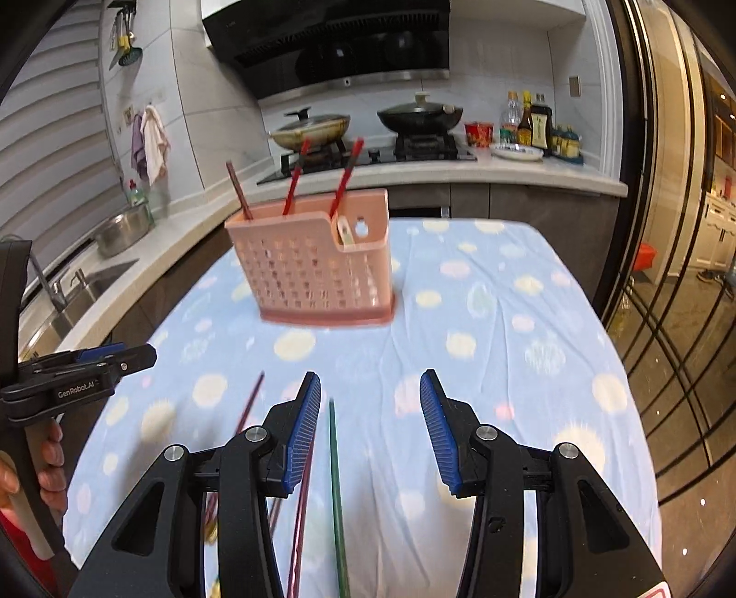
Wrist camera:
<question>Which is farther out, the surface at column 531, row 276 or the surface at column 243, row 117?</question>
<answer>The surface at column 243, row 117</answer>
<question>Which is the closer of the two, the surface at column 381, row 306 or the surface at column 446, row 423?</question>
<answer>The surface at column 446, row 423</answer>
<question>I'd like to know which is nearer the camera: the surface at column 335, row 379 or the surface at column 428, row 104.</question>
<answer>The surface at column 335, row 379</answer>
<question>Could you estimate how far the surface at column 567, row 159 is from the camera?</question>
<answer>80.0 cm</answer>
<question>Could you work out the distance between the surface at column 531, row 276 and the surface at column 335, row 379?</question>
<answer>32.4 cm</answer>
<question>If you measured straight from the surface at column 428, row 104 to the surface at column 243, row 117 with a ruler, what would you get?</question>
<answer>81.3 cm</answer>
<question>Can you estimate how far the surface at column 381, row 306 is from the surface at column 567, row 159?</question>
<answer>106.1 cm</answer>
